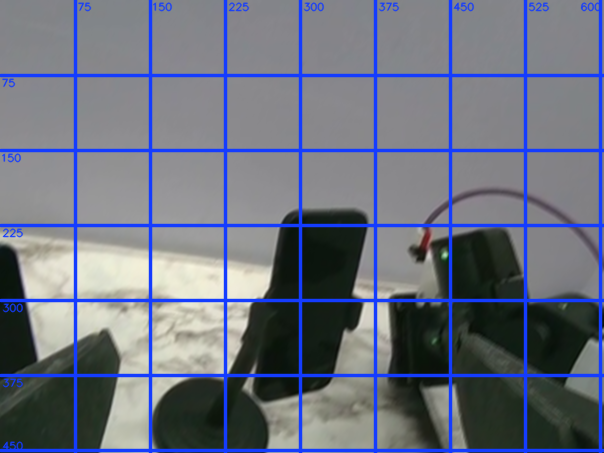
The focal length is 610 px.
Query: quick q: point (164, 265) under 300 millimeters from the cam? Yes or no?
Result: no
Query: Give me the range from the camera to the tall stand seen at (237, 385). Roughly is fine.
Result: 525 millimeters
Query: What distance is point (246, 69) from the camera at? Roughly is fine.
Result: 639 millimeters
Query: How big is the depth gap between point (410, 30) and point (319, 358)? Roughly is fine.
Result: 204 millimeters
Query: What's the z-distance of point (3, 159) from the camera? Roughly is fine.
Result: 633 millimeters
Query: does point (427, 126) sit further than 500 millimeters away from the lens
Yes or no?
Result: yes
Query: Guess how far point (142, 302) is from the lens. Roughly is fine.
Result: 671 millimeters
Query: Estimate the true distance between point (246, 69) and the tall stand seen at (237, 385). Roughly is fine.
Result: 320 millimeters
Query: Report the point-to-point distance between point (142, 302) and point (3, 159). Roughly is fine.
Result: 204 millimeters
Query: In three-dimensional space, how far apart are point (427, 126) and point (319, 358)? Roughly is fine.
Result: 385 millimeters
